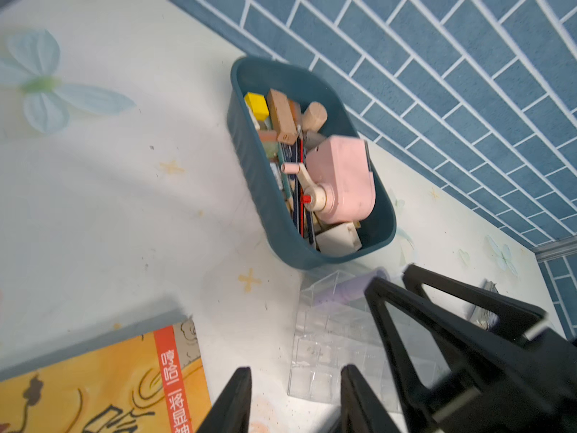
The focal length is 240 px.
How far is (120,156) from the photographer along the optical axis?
0.23 m

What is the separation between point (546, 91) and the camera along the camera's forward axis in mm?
390

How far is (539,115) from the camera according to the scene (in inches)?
16.44

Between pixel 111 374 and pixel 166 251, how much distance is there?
9.0 centimetres

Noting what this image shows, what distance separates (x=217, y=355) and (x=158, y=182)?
0.517ft

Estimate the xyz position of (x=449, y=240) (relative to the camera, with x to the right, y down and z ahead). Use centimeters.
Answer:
(32.4, 4.7, 47.5)

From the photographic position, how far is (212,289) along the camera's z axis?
0.717 feet

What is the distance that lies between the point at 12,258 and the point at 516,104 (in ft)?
2.16

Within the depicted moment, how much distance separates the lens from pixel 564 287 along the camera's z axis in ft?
2.01

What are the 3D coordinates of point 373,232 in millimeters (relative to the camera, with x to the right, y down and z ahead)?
(106, 20, 299)

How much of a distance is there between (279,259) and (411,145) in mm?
399

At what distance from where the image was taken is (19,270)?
16.6cm

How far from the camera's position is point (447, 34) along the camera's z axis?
36.1 cm

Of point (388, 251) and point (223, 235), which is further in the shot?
point (388, 251)

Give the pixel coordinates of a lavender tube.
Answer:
[343, 291]

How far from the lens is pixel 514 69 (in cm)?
37.7

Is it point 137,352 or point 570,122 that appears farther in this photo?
point 570,122

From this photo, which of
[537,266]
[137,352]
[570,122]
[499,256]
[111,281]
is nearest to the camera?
[137,352]
